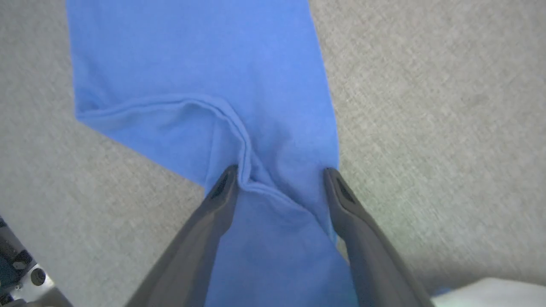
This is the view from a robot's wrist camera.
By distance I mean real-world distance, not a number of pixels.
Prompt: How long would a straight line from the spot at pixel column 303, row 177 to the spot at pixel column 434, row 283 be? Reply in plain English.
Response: Best guess: 0.085 m.

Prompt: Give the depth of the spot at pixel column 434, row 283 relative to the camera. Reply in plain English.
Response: Maybe 0.101 m.

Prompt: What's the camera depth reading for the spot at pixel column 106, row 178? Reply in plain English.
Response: It's roughly 0.097 m from the lens.

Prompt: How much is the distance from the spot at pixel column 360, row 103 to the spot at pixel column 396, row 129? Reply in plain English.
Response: approx 0.021 m

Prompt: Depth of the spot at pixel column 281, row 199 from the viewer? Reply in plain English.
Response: I'd say 0.095 m.

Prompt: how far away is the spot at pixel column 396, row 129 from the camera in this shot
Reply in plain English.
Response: The camera is 0.099 m from the spot at pixel column 396, row 129.

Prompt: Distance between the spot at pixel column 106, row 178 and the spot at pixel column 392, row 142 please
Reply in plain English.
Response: Around 0.136 m, point to point.

